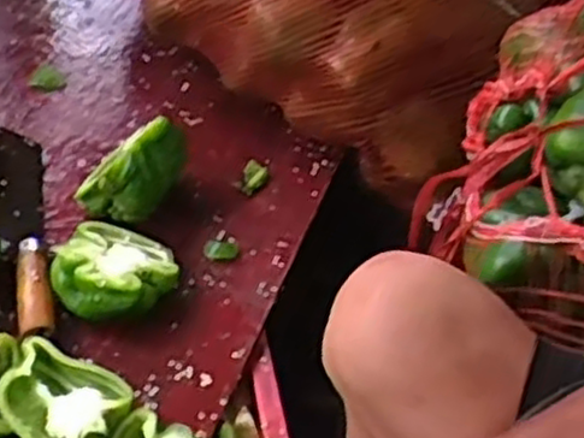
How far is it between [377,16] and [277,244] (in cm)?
20.7

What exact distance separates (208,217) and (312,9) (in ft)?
0.642

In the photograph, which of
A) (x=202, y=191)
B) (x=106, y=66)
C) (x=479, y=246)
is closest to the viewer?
(x=479, y=246)

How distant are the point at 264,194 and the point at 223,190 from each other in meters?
0.037

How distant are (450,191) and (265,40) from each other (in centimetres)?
23.0

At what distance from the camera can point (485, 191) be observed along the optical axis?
60.7 centimetres

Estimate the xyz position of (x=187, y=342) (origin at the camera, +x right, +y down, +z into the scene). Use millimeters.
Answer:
(-81, 96, 683)

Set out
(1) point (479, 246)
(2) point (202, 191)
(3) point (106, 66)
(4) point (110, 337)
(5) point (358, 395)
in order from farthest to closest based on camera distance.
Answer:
(3) point (106, 66) > (2) point (202, 191) > (4) point (110, 337) > (1) point (479, 246) > (5) point (358, 395)

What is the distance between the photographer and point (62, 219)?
74.0cm

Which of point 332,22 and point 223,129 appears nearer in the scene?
point 332,22

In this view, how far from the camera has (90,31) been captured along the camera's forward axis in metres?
0.895

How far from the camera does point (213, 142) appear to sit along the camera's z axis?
0.814 metres

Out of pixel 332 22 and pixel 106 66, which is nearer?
pixel 332 22

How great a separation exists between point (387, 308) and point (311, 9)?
1.164 ft

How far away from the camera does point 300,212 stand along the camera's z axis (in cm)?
76.7

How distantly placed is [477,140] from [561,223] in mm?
114

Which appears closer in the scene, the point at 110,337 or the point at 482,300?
the point at 482,300

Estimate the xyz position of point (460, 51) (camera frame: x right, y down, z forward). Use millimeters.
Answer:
(139, -139, 734)

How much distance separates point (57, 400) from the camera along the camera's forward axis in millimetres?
613

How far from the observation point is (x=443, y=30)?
733mm

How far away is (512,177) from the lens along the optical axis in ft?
1.952

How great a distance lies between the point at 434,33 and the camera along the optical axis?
0.733 m

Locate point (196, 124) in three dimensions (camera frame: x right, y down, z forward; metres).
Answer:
(-0.090, -0.090, 0.839)
